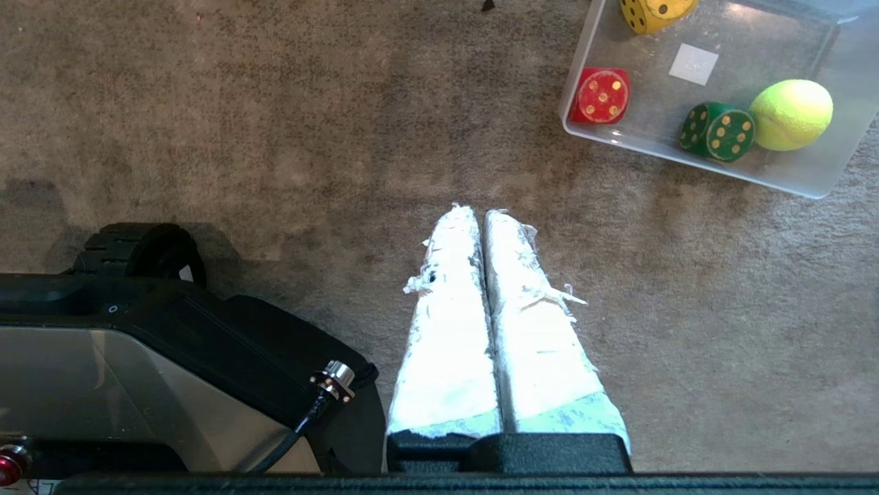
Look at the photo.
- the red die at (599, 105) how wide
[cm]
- Approximately 5.0 cm.
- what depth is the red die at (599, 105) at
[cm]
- Roughly 40.6 cm.
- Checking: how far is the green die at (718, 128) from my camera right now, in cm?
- I'd estimate 41.3 cm.
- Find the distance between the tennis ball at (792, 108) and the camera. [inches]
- I'd estimate 15.8 in.
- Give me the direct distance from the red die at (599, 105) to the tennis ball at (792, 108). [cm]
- It's about 17.4 cm.
